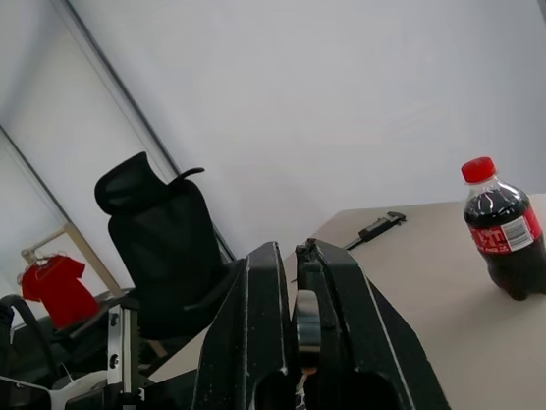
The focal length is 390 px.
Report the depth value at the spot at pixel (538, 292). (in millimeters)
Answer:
Roughly 405 mm.
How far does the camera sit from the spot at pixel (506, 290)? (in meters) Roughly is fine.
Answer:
Roughly 0.42 m.
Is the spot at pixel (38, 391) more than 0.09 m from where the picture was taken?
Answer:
Yes.
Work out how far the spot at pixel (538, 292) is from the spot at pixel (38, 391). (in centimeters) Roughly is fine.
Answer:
Roughly 44 cm.
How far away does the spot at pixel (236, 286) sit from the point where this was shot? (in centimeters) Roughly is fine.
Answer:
Roughly 8 cm.
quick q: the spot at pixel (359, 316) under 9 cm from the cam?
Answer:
Yes.
